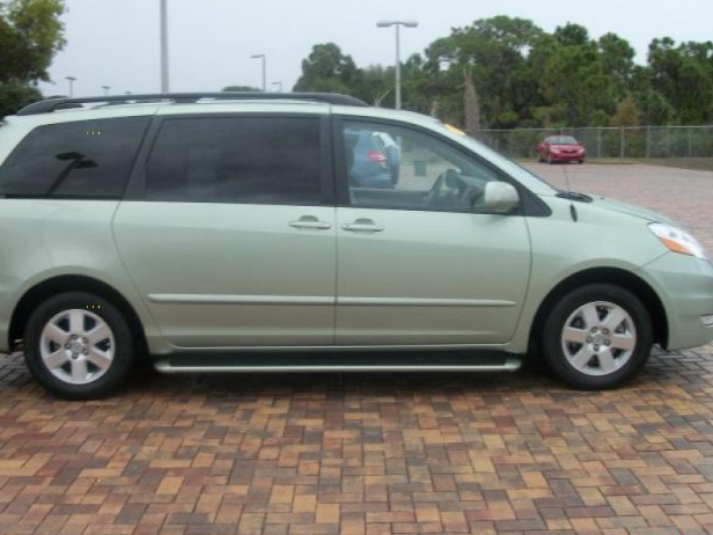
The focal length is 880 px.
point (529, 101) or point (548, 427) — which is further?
point (529, 101)

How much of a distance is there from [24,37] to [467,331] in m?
29.6

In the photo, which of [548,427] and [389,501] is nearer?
[389,501]

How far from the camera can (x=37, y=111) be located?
553cm

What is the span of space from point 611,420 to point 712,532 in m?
1.33

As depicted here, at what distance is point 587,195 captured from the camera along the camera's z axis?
20.0 ft

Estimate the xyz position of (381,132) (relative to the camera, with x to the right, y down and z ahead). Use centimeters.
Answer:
(15, -84, 545)

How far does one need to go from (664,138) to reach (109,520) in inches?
1640

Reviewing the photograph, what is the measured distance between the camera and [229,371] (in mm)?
5202

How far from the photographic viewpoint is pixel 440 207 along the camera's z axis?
532 centimetres

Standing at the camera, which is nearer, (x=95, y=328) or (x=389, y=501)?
(x=389, y=501)

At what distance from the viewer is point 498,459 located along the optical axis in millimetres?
4484

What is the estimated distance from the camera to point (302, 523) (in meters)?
3.77

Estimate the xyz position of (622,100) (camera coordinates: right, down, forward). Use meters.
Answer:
(17.93, -11.32, 60.13)

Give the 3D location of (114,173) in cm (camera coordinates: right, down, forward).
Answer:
(-148, -58, 531)

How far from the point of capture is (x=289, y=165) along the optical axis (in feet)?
17.5

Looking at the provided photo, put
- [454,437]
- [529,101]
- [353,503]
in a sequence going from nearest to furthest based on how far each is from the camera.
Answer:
[353,503]
[454,437]
[529,101]

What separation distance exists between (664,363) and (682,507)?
7.86 feet

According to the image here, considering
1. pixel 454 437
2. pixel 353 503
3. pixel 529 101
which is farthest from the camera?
pixel 529 101

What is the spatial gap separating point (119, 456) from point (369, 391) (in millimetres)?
1706

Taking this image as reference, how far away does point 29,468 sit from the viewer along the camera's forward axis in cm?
434

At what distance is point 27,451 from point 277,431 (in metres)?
1.32

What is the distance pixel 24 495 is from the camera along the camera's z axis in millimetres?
4032
